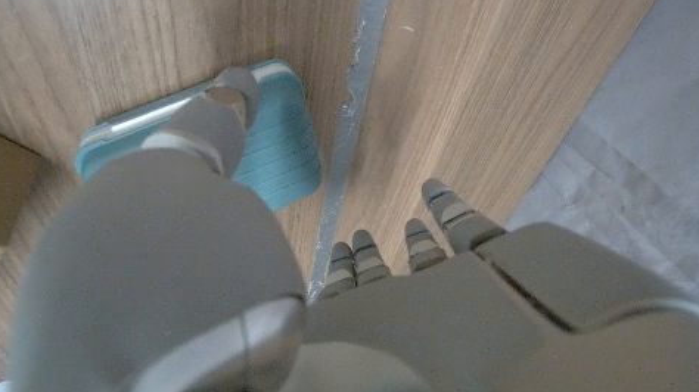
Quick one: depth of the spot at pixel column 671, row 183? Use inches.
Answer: 11.6
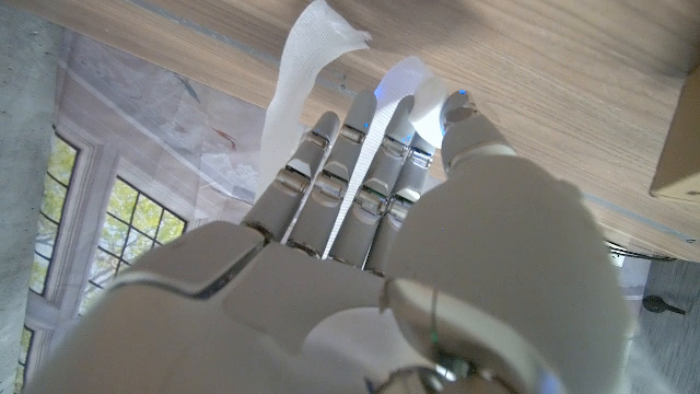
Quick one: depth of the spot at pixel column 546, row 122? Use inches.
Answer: 9.0
